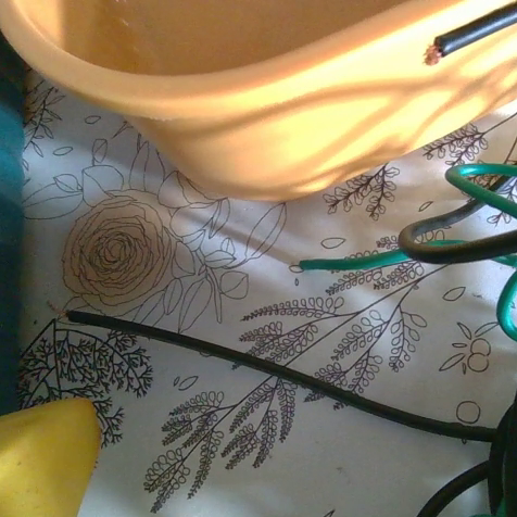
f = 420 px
Question: distance from camera to the orange plastic tray at (274, 120)? Give it in inches. No need to be exact.
Answer: 3 inches

Question: Homework: given the wrist camera view, must the robot's hand move up or down to point directly at the orange plastic tray at (274, 120)?
Answer: Up

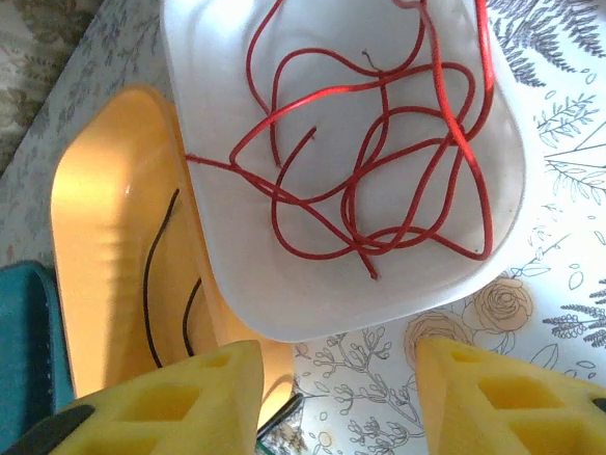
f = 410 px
Question: distance from camera to the yellow bin at (94, 217)? Give it in inches. No need to be exact.
Answer: 13 inches

Question: Homework: given the wrist camera view, must the robot's hand move up or down to point directly at the white bin at (209, 19)?
Answer: Up

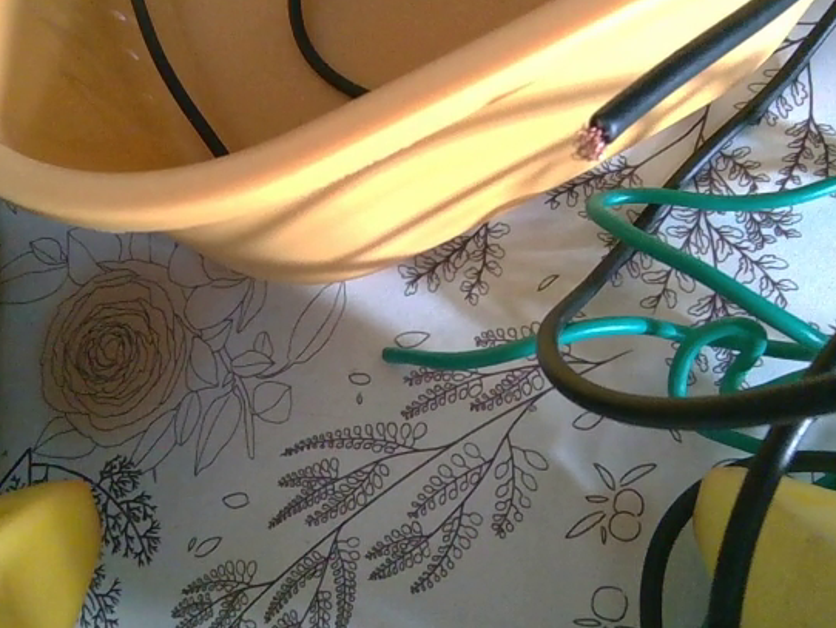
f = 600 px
Question: Homework: given the wrist camera view, must the robot's hand move up or down to point directly at the orange plastic tub at (347, 118)?
Answer: Up

